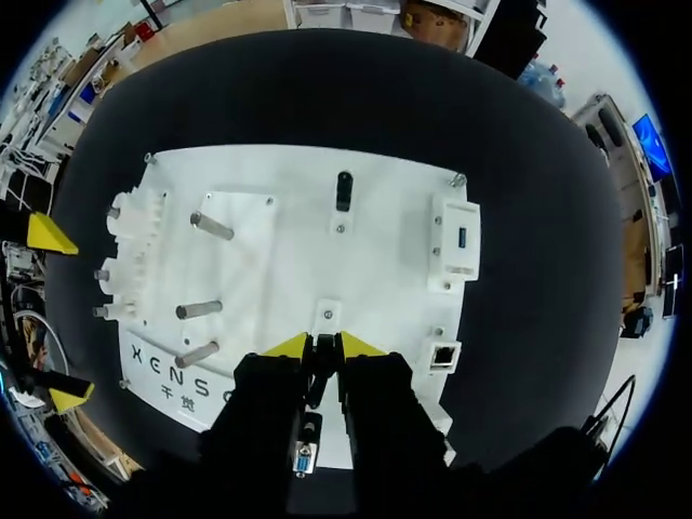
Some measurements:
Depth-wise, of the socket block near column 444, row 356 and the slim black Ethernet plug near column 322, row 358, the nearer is the slim black Ethernet plug.
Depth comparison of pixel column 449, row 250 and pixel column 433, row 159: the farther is pixel column 433, row 159.
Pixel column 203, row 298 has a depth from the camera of 14 cm.
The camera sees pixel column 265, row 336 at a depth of 14 cm.
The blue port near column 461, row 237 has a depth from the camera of 12 cm.
